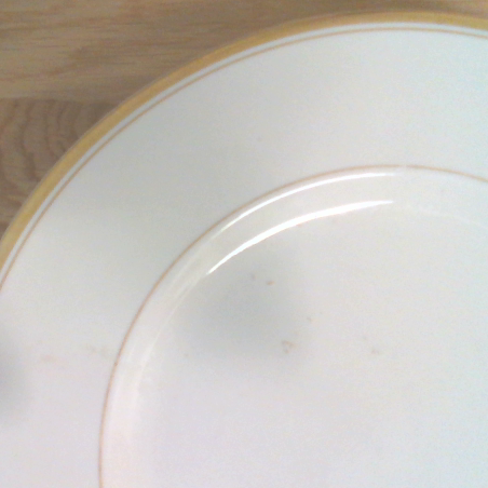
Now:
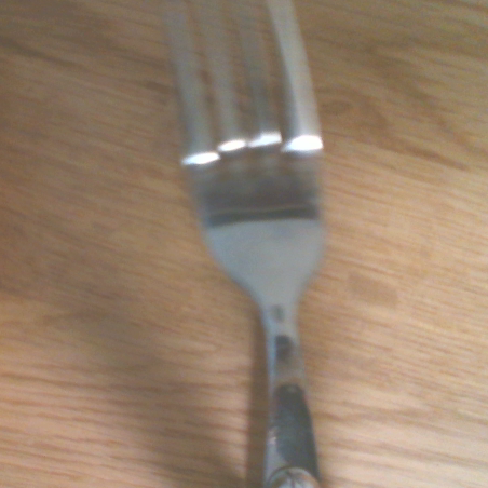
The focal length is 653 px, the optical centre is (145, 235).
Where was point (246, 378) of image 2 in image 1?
out of view
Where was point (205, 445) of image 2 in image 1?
out of view
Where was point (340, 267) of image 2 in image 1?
out of view
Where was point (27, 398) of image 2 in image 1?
out of view
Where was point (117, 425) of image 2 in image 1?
out of view
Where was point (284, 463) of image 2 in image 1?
out of view
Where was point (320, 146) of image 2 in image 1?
out of view
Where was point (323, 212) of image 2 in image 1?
out of view
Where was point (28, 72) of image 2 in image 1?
out of view
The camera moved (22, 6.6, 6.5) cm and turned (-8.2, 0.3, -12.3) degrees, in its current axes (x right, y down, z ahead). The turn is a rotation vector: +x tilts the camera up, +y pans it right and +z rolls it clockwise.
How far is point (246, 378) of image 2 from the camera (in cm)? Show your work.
Match in image 1: out of view, so can't triangulate
Depth by eye ~ 13.9 cm
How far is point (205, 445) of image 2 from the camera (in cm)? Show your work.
Match in image 1: out of view, so can't triangulate
Depth by eye ~ 14.0 cm
